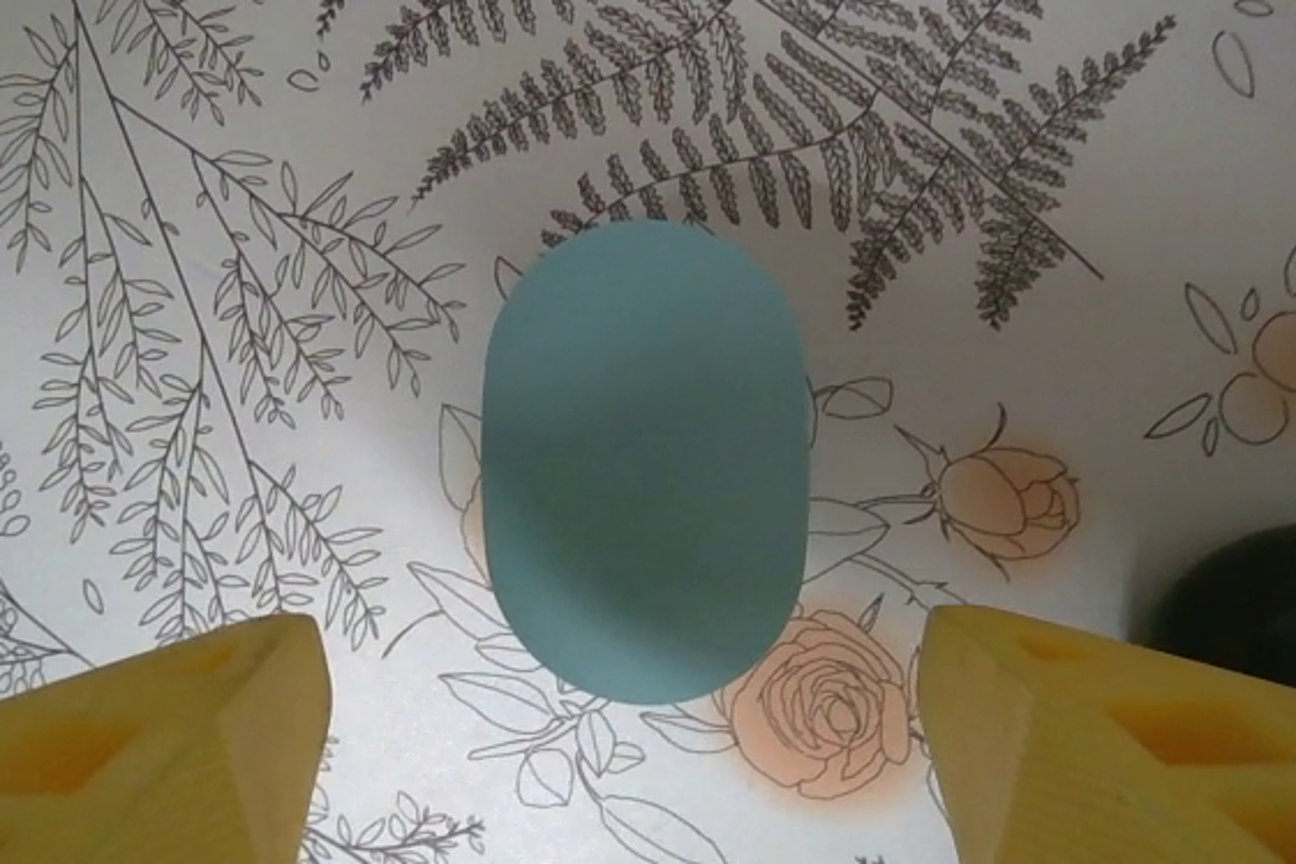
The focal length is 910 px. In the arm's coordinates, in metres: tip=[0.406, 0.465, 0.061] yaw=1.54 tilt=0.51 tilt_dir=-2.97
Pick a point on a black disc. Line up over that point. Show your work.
Black disc: at (1260, 608)
Spot straight below the gripper: (635, 612)
Gap right in the image ≈ 0.075 m
Gap up in the image ≈ -0.002 m
Image right, in the arm's axes = (cos(yaw), sin(yaw)) = (cos(1.54), sin(1.54)) = (0.031, 1.000)
Image up, in the arm's axes = (-sin(yaw), cos(yaw)) = (-1.000, 0.031)
Move = gap right × image right + gap up × image up = 0.075 × (0.031, 1.000) + (-0.002) × (-1.000, 0.031) = (0.004, 0.075) m
Target = tip + move = (0.406, 0.465) + (0.004, 0.075) = (0.410, 0.540) m
Length of the move = √(0.004² + 0.075²) = 0.075 m
Lined up to begin with (within 0.02 m)? 0.075 ≥ 0.02, so no
